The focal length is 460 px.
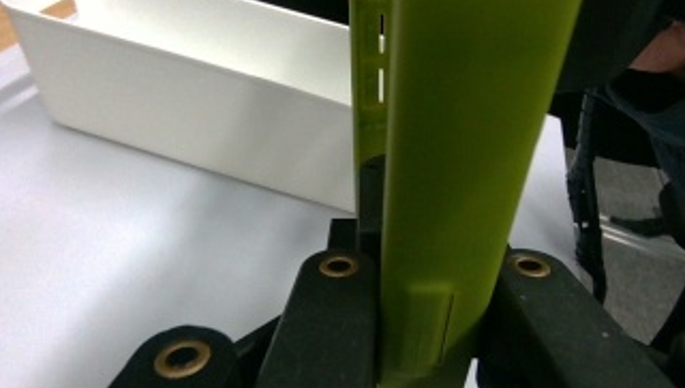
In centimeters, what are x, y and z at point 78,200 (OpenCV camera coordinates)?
(-17.0, 0.4, 30.4)

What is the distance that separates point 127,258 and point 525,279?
0.26 m

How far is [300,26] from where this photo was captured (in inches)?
13.26

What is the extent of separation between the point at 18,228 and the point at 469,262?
0.30 m

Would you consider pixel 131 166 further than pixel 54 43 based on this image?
Yes

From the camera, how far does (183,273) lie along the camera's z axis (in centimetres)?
27.9

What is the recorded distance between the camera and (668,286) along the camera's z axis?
116.8 cm

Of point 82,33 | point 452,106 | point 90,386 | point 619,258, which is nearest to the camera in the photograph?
point 452,106

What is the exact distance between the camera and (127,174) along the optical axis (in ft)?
1.07

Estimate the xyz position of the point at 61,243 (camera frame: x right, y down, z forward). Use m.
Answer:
(-0.166, 0.029, 0.280)

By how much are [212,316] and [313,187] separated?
0.11 m

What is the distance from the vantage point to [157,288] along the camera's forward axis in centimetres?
27.0

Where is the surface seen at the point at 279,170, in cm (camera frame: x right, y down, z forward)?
(-4.3, -1.6, 31.8)

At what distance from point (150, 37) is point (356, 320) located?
0.37 m

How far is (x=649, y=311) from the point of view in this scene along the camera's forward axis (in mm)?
1099

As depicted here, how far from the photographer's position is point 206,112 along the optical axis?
0.30 metres

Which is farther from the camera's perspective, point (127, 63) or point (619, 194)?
point (619, 194)

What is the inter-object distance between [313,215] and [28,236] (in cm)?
17.2

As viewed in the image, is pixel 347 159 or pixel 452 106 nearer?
pixel 452 106

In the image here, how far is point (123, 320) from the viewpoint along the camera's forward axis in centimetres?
25.4

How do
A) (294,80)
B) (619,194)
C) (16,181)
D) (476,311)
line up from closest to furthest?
(476,311) < (16,181) < (294,80) < (619,194)

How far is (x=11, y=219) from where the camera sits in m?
0.29

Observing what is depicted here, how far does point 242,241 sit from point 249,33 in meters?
0.16
